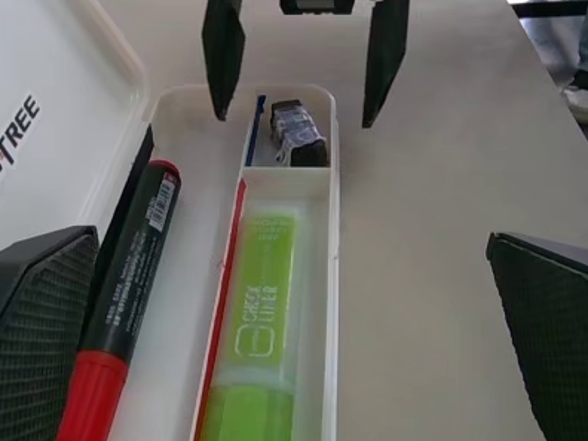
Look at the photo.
Query: Measure how far point (245, 376) and point (14, 52) are from each other. Report lengths in centimetres. A rough figure will do.
Result: 15 centimetres
Query: Measure how far point (24, 144) and point (328, 189) are from each other. Report lengths in centimetres. A rough figure will do.
Result: 12 centimetres
Query: Measure how far point (287, 331) and point (260, 425) are from each other. Report lengths in centimetres. A rough figure will do.
Result: 3 centimetres
Query: Give me the depth of point (328, 189). Report lengths in centimetres. A rough figure will do.
Result: 24 centimetres
Query: I want the depth gap: how far behind point (245, 376) is point (434, 318), in centimetres? A rough figure will do.
Result: 4 centimetres
Query: Determine whether point (287, 331) is located at a distance greater than 9 centimetres from the camera.
Result: Yes
Query: Distance of point (24, 144) from the lens, in centimetres? A rough figure will do.
Result: 20 centimetres
